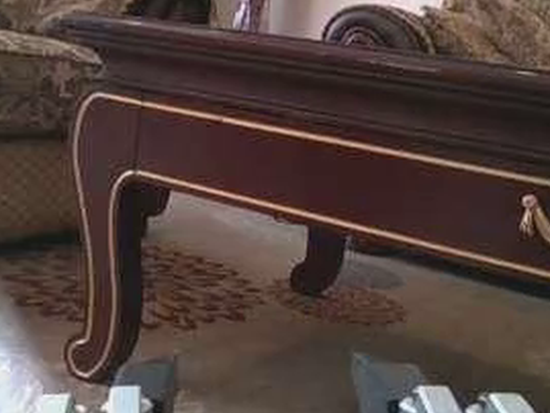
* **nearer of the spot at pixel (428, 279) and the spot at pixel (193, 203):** spot at pixel (428, 279)
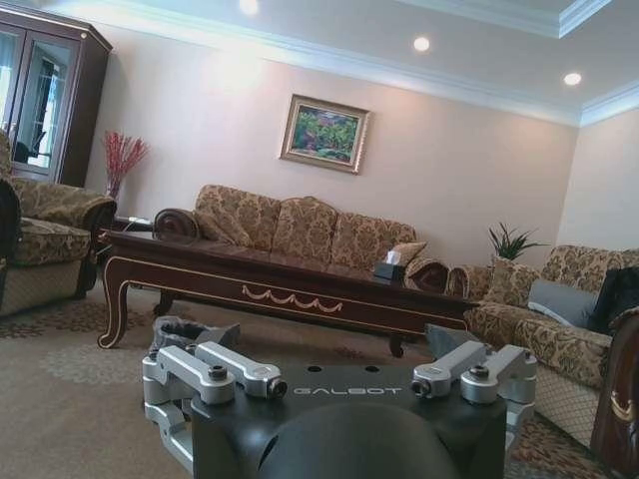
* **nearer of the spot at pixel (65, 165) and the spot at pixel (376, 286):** spot at pixel (376, 286)
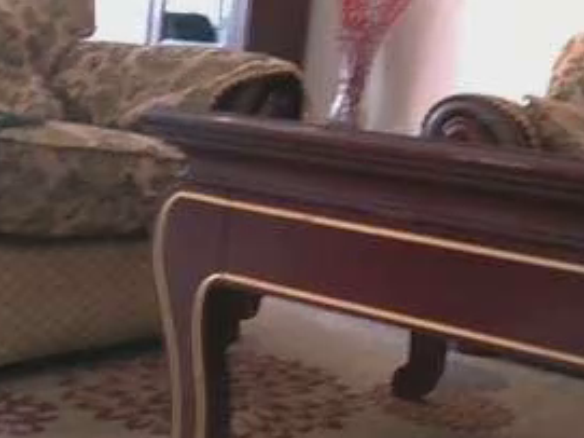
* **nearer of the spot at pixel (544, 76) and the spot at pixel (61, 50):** spot at pixel (61, 50)
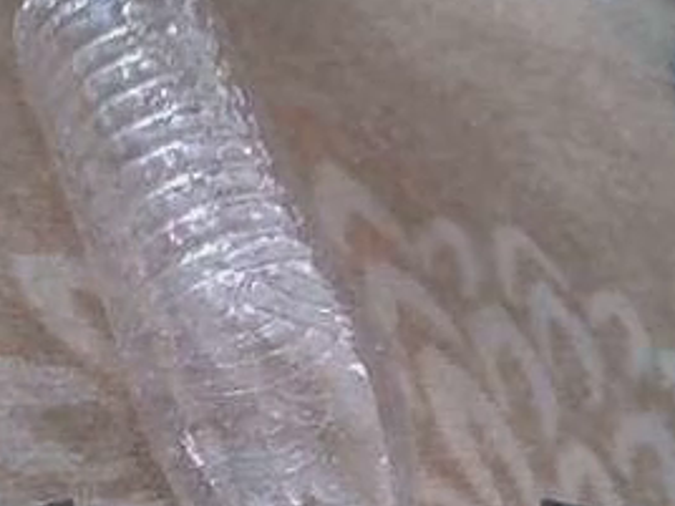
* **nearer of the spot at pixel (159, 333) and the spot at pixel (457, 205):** spot at pixel (159, 333)
